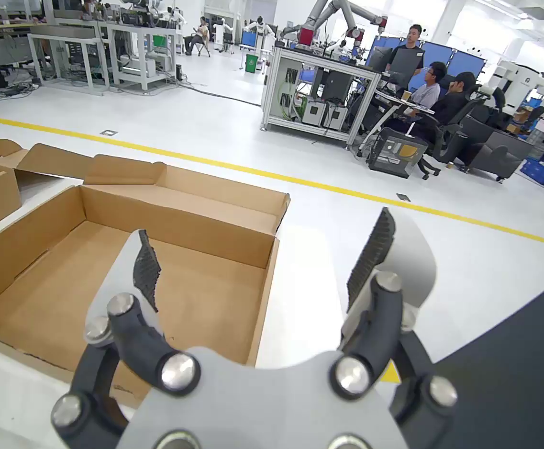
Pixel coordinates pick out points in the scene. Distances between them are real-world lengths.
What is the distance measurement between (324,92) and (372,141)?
36.02 inches

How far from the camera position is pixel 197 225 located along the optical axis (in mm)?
335

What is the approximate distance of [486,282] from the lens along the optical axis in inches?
61.83

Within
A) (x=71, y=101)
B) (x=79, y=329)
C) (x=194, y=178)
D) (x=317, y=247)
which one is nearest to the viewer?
(x=79, y=329)

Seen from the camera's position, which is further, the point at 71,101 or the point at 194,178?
the point at 71,101

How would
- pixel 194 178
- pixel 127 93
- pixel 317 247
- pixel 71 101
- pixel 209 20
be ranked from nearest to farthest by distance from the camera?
1. pixel 317 247
2. pixel 194 178
3. pixel 71 101
4. pixel 127 93
5. pixel 209 20

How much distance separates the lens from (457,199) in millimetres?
2560

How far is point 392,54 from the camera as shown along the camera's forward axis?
107.89 inches

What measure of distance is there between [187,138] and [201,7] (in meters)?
4.92

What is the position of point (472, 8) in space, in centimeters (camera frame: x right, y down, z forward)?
(420.9, -449.5, 417.5)

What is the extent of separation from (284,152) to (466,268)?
6.286 ft

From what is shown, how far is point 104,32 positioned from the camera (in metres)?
2.84

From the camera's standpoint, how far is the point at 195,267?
1.111 ft

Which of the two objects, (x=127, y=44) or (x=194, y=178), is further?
(x=127, y=44)

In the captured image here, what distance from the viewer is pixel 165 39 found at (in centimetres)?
353.2

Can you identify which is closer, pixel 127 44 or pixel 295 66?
pixel 295 66

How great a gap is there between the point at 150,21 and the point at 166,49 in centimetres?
55.9

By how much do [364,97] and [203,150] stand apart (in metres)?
2.01

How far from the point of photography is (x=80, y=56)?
3.05 m

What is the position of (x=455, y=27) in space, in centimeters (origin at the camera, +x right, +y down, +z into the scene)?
(393.9, -420.6, 441.8)

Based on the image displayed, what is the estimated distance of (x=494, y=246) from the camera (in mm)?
1920

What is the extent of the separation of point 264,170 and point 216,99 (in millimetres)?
2119

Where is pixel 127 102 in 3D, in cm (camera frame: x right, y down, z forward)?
(-186.9, -155.0, 278.9)
